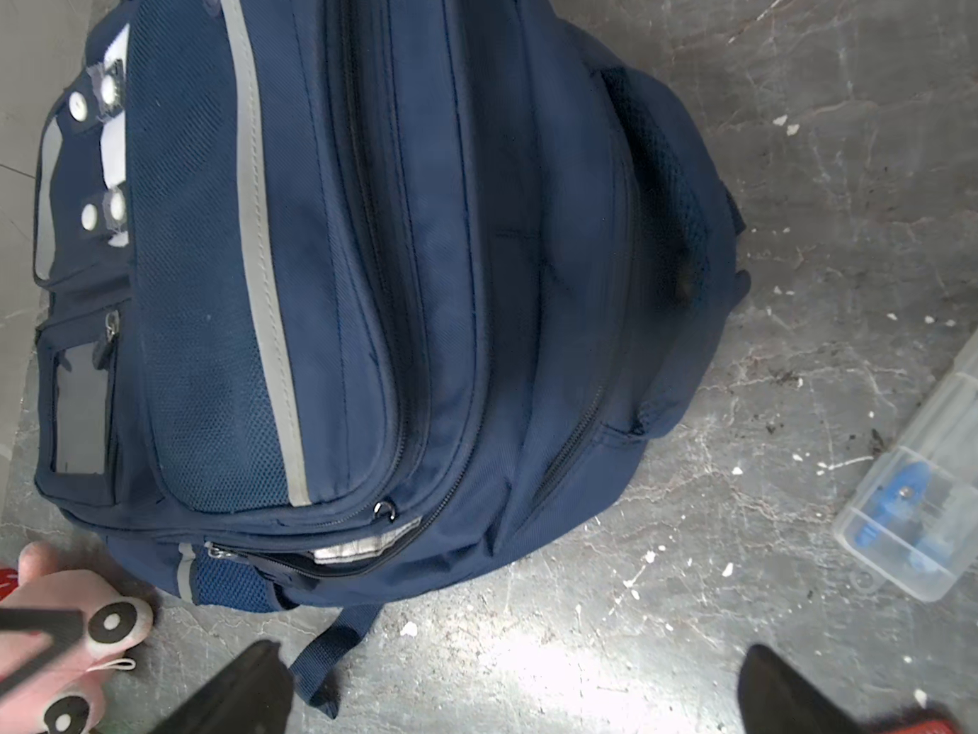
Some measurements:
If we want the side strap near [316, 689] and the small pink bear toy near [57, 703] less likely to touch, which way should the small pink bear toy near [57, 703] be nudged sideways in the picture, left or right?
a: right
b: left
b

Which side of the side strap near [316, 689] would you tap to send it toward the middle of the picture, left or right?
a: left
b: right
a

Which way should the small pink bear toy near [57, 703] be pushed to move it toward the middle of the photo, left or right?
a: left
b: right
b

